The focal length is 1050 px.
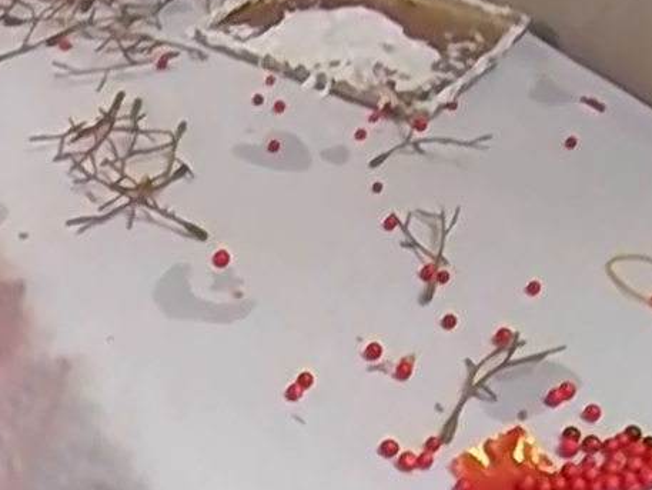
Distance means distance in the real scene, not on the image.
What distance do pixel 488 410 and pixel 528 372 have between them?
1.67 inches

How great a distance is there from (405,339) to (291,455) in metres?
0.094

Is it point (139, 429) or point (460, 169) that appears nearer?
point (139, 429)

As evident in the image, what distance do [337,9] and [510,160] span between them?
265 millimetres

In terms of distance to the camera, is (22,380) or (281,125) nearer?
(22,380)

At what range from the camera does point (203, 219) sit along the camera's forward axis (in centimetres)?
55.8

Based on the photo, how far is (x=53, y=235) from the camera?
538 millimetres

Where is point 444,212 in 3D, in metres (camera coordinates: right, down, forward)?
(0.065, -0.018, 0.584)

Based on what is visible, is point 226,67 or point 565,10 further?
point 565,10

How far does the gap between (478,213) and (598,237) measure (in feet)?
0.238

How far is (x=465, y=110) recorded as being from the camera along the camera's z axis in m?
0.716

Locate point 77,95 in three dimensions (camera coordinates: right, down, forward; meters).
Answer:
(-0.156, -0.094, 0.656)

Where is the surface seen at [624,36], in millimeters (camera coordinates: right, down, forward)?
(213, -149, 757)

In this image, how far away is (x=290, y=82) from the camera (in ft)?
2.314

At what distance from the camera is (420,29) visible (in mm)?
821

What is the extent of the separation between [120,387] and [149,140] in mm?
199

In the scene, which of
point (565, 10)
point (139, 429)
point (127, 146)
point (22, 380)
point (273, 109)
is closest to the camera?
point (139, 429)

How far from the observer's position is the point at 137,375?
46.4 cm

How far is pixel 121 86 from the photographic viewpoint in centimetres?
66.8

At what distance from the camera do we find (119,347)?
0.477 meters

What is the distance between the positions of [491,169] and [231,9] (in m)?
0.271

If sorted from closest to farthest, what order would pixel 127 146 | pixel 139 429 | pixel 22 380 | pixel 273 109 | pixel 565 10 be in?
pixel 139 429
pixel 22 380
pixel 127 146
pixel 273 109
pixel 565 10

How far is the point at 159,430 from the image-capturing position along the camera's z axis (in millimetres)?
436
